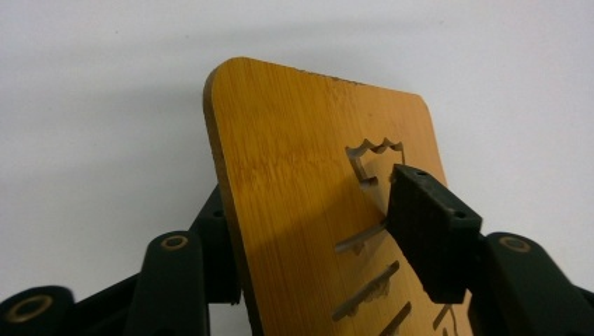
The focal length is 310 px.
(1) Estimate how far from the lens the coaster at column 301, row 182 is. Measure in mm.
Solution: About 78 millimeters.
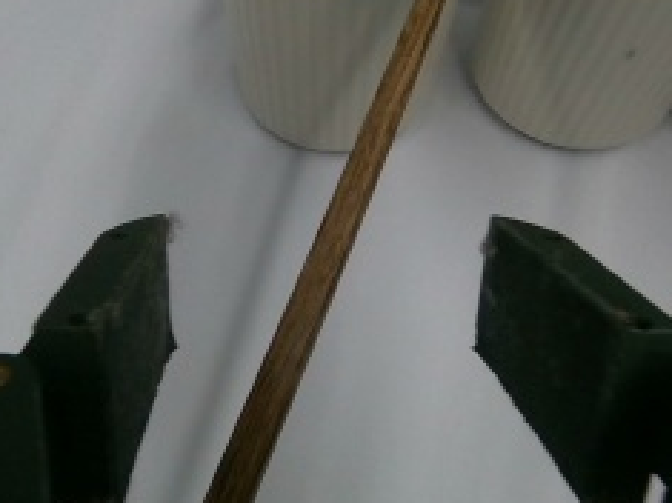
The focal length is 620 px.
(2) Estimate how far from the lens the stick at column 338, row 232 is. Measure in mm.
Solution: About 113 millimeters.
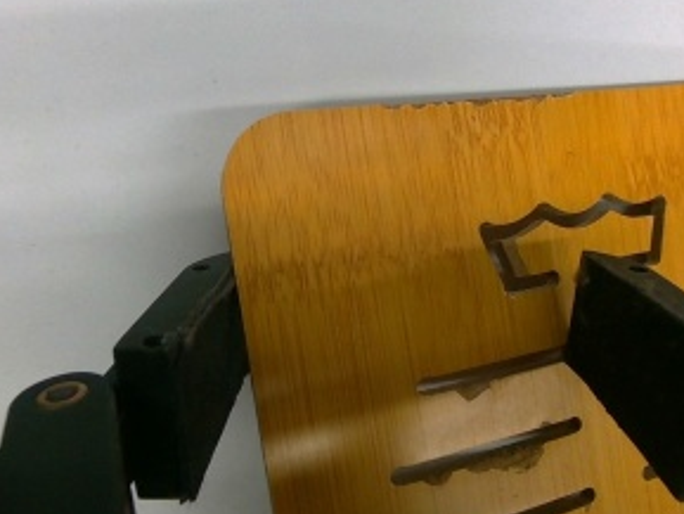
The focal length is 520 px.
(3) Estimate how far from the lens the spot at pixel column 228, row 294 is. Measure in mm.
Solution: About 85 millimeters.
